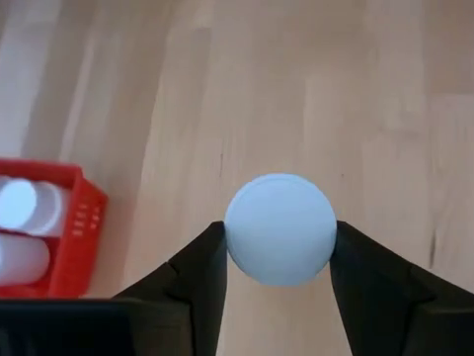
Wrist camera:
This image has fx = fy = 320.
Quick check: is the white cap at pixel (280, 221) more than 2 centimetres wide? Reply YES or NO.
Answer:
YES.
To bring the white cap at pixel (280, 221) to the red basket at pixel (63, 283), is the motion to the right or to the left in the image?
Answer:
Left.
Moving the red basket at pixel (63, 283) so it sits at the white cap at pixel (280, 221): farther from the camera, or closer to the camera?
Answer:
Closer.
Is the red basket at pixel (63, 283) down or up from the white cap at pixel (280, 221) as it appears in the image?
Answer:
Down.
